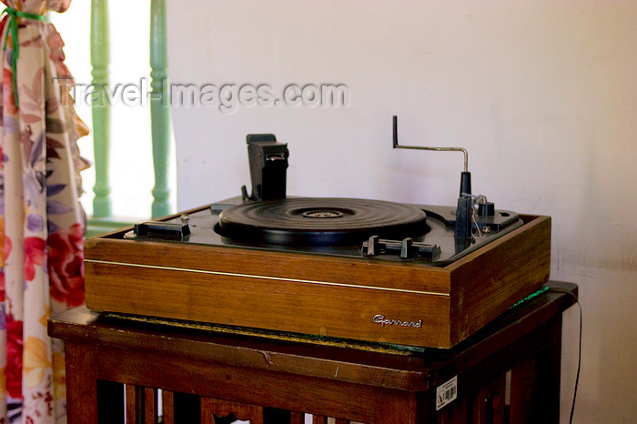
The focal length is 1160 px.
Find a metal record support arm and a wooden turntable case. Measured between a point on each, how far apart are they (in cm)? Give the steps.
Metal record support arm: pixel (463, 196), depth ≈ 147.1 cm
Wooden turntable case: pixel (318, 287), depth ≈ 130.8 cm
Gap across the image ≈ 21.3 cm
Depth gap = 147.1 - 130.8 = 16.3 cm
Straight-line distance = √(gap across the image² + depth gap²) = √(21.3² + 16.3²) = 26.8 cm
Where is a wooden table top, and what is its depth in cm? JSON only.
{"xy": [314, 350], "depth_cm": 131.3}
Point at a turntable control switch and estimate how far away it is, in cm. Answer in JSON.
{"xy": [400, 248], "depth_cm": 130.9}
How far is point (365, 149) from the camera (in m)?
1.946
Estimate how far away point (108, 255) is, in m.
1.410
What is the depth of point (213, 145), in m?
2.079
